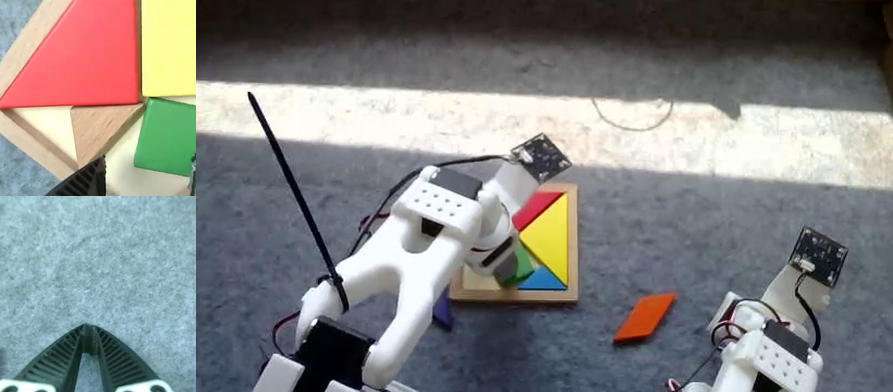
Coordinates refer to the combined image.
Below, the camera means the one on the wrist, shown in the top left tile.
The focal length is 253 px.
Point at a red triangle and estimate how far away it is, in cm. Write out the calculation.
Position in the image: (86, 54)
Edge pixels: (65, 11), (68, 105)
Size in pixels = sqrt((68 - 65)^2 + (105 - 11)^2) = 94 px
Actual size: about 4.4 cm
Depth = focal length * actual size / size in pixels = 253 * 4.4 / 94 = 11.8 cm
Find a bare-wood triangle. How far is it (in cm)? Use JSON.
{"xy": [100, 127], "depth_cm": 13.7}
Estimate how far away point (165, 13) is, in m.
0.12
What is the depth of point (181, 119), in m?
0.13
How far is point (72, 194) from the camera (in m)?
0.10
